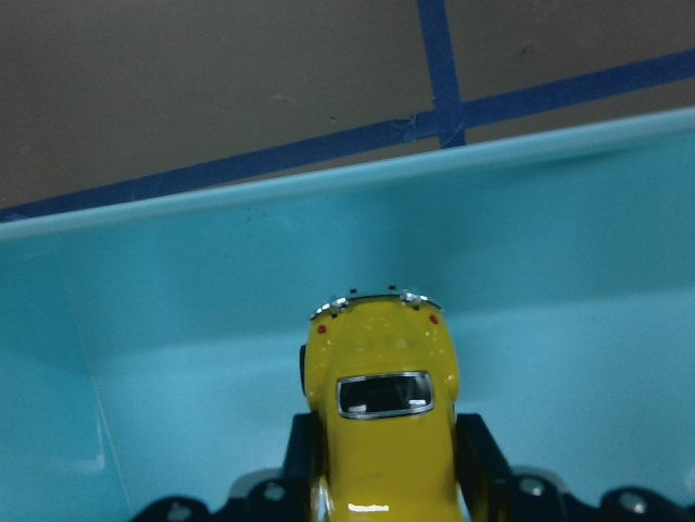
### Which is more close to camera, the spot at pixel (647, 497) or the spot at pixel (654, 467)?
(A) the spot at pixel (654, 467)
(B) the spot at pixel (647, 497)
B

### depth of the spot at pixel (474, 395)
(A) 217mm
(B) 331mm
A

### How far is the spot at pixel (314, 232) from where the picture was taken?
(A) 120mm
(B) 212mm
(C) 372mm
B

### The spot at pixel (206, 407) — depth?
(A) 239mm
(B) 467mm
(C) 122mm
(D) 62mm
A

### How far away from the viewer does the spot at pixel (420, 111) sit?
(A) 141mm
(B) 278mm
(C) 391mm
(D) 198mm
D

